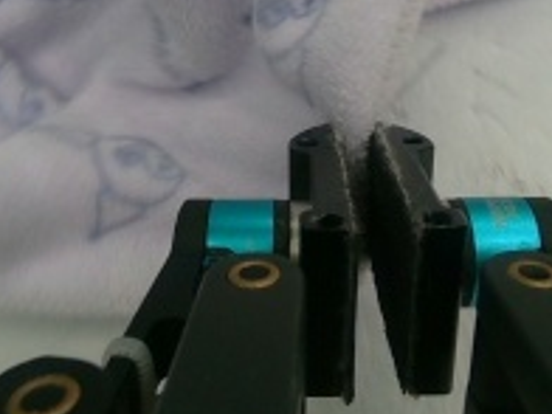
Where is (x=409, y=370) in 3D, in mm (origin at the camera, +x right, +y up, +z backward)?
(18, -21, -82)

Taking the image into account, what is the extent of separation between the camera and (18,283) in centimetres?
12.0

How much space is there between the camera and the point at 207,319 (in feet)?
0.209

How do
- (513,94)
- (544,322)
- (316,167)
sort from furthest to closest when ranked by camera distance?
(513,94), (316,167), (544,322)

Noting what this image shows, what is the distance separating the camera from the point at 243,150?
128 millimetres

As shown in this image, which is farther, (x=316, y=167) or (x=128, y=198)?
(x=128, y=198)

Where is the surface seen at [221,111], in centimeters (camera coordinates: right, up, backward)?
(-1.2, 2.1, -13.2)

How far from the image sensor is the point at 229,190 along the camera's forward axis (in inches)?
4.91

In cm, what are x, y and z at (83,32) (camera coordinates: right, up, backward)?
(-5.1, 4.6, -16.0)

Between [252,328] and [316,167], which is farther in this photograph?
[316,167]

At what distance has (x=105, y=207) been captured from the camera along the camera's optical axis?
12.2 centimetres

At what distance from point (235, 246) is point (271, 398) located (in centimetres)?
3.0

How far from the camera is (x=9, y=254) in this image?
0.394 feet

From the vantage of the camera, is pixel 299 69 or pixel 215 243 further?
pixel 299 69

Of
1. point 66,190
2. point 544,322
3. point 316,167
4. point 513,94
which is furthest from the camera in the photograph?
point 513,94

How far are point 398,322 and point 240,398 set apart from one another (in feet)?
0.121

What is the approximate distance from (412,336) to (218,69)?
81 millimetres

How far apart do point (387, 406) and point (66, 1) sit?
0.128 meters

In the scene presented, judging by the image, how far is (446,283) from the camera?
78 mm

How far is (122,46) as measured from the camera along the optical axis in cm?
15.2

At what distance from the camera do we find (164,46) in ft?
0.466

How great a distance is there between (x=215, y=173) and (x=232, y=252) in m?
0.048
